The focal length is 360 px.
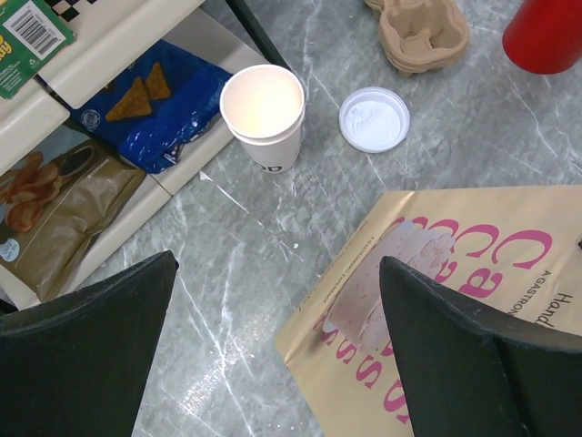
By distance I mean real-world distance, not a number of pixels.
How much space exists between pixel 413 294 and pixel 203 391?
15.03 inches

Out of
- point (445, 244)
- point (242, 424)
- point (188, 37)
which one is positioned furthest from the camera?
point (188, 37)

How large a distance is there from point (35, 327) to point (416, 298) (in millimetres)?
97

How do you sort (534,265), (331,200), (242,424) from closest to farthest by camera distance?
(534,265) → (242,424) → (331,200)

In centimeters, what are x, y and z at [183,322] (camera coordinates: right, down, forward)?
(-13.2, 12.6, 44.0)

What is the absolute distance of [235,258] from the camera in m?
0.456

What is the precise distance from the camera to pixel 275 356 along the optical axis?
0.421 meters

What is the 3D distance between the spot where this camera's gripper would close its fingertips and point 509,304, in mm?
125

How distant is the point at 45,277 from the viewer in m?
0.412

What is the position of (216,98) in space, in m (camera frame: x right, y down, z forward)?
(-0.091, -0.152, 0.444)

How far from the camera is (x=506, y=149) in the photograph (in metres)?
0.467

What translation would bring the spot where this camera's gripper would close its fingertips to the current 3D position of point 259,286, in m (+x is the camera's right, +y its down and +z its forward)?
(-0.032, 0.064, 0.295)

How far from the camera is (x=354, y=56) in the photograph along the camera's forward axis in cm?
52.4

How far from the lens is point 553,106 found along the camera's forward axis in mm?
479

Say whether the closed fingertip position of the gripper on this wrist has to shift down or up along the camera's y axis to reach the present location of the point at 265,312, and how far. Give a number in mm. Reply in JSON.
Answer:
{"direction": "down", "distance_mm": 95}

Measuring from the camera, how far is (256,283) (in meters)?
0.446

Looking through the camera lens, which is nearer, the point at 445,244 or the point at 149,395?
the point at 445,244

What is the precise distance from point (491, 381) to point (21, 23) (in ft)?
1.088

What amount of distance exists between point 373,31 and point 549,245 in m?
0.461

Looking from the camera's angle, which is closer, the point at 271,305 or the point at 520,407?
the point at 520,407

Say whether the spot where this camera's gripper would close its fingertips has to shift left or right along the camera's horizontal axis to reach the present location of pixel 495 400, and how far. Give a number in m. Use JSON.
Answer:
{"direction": "right", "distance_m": 0.045}

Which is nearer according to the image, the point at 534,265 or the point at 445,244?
the point at 534,265

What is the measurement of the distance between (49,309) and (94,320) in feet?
0.035

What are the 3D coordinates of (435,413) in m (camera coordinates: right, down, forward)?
(0.038, 0.051, 0.092)

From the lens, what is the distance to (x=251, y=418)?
40.5 centimetres

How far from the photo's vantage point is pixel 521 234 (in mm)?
203
